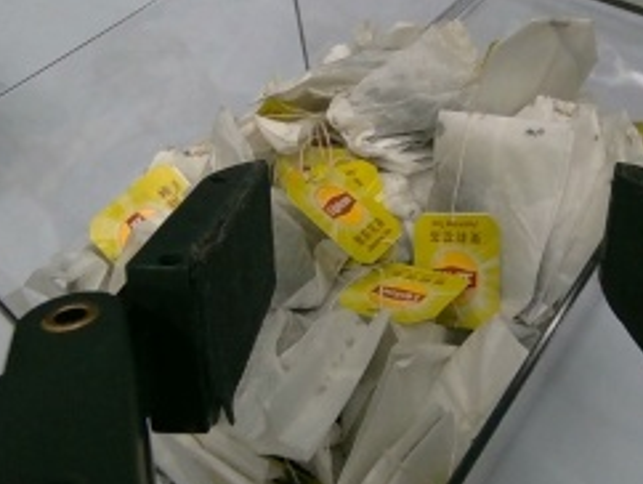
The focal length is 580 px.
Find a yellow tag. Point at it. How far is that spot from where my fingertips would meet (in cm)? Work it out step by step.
Where the fingertips would meet: at (437, 216), depth: about 11.2 cm
Yellow tag: at (458, 243), depth: about 16.8 cm
Ahead = object depth - fingertip depth = 16.8 - 11.2 = 5.6 cm
Right of the fingertips: about 1.0 cm
Down from the fingertips: about 1.1 cm
Distance = sqrt(ahead^2 + right^2 + down^2) = sqrt(5.6^2 + 1.0^2 + 1.1^2) = 5.8 cm
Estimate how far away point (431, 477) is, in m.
0.121
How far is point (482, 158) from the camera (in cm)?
16.5
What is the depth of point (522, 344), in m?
0.157
